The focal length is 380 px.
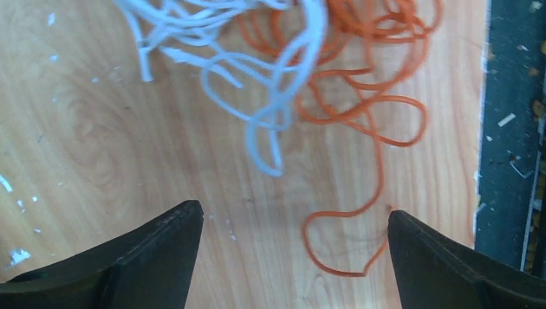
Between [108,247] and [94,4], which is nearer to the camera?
[108,247]

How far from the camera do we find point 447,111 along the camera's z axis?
0.153 m

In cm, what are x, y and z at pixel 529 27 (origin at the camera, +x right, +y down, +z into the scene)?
(11.0, -5.5, 15.4)

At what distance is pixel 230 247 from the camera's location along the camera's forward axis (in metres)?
0.185

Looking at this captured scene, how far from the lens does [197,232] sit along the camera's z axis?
14.6 cm

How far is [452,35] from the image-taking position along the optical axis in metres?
0.140

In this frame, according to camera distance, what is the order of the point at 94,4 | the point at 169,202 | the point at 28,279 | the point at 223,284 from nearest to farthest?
the point at 28,279 < the point at 94,4 < the point at 169,202 < the point at 223,284

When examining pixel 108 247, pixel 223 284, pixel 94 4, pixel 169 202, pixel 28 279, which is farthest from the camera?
pixel 223 284

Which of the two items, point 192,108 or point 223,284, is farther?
point 223,284

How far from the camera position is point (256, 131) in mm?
159

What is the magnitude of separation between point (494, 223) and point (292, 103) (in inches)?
5.25

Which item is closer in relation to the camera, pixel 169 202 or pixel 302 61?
pixel 302 61

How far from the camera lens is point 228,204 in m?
0.175

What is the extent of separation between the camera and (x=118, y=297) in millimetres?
83

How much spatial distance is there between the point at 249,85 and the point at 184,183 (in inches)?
2.15

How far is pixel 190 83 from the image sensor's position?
0.151m

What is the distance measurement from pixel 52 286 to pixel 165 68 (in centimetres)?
9.9

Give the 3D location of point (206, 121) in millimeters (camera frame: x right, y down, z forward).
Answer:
(-27, -14, 158)

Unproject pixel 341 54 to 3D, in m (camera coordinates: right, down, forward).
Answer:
(0.027, -0.039, 0.145)

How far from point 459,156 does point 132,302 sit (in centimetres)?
14.1

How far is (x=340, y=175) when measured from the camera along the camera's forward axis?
0.547 ft

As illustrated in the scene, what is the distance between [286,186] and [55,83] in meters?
0.103

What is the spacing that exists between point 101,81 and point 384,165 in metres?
0.122
